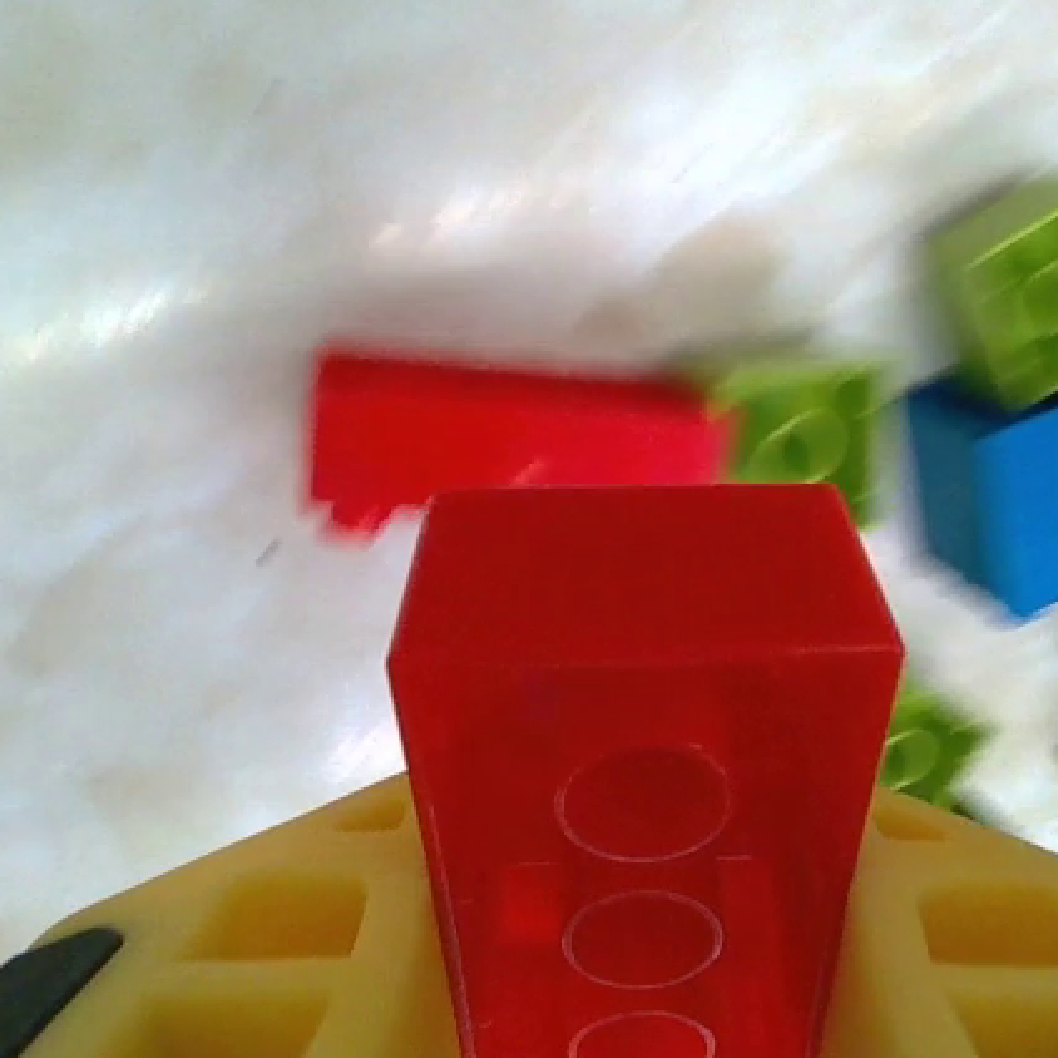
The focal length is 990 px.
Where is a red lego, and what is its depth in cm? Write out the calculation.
Location: (645, 678)
Endpoints: (409, 775), (873, 775)
Size in pixels = 873 − 409 = 464 px
Real size ≈ 2.9 cm
Distance from the camera = focal length × real size / size in pixels = 990 × 2.9 / 464 = 6.2 cm
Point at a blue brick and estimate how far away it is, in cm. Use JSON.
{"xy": [1036, 495], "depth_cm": 17.7}
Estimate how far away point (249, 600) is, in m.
0.17
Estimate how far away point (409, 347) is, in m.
0.17
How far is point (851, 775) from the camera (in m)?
0.06
